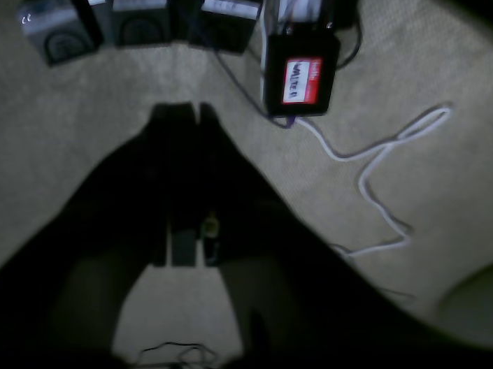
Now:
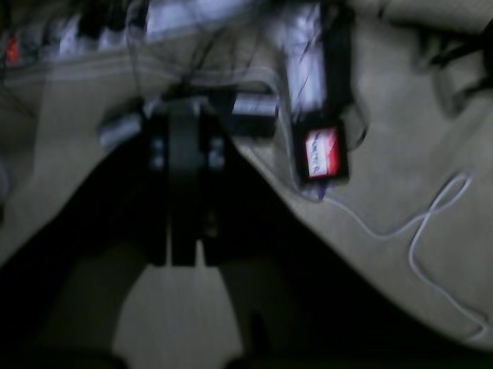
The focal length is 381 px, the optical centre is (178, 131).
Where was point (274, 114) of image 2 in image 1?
[254, 18]
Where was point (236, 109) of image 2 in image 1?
[207, 5]
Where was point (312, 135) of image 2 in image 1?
[296, 59]
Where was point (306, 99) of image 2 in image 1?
[299, 6]
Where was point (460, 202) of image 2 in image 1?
[429, 134]
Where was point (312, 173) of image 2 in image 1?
[287, 98]
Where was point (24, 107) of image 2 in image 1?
out of view
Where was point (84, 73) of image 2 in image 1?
out of view
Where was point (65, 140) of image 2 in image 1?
out of view
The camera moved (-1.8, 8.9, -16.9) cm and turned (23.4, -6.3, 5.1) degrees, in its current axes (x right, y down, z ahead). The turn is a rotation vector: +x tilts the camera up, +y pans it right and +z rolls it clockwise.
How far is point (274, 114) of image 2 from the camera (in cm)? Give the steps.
In image 1: (254, 18)
Lens distortion: small
Corrected for the turn = (254, 18) rotated by (-23.4, 6.3, -5.1) degrees = (292, 168)
Parallax in y = 168 − 114 = 54 px
Pixels from centre = 168 − 131 = 37 px
Depth = (focal length × move down − pixels from centre × move ahead) / parallax = (381 × 8.9 − 37 × (-16.9)) / 54 = (3390.9 − (-625.3)) / 54 = 4016.2 / 54 = 74.4 cm
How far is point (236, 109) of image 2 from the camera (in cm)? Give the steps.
In image 1: (207, 5)
Lens distortion: small
Corrected for the turn = (207, 5) rotated by (-23.4, 6.3, -5.1) degrees = (244, 161)
Parallax in y = 161 − 109 = 52 px
Pixels from centre = 161 − 131 = 30 px
Depth = (focal length × move down − pixels from centre × move ahead) / parallax = (381 × 8.9 − 30 × (-16.9)) / 52 = (3390.9 − (-507)) / 52 = 3897.9 / 52 = 75.0 cm
